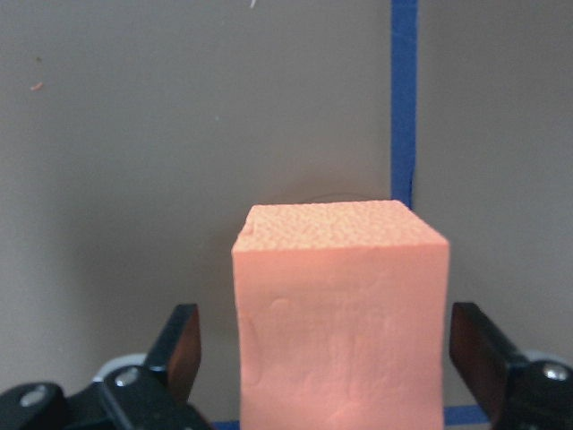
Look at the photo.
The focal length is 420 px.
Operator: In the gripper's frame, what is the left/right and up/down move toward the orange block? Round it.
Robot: 0 cm right, then 2 cm up.
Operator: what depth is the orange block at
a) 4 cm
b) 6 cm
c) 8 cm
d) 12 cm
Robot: d) 12 cm
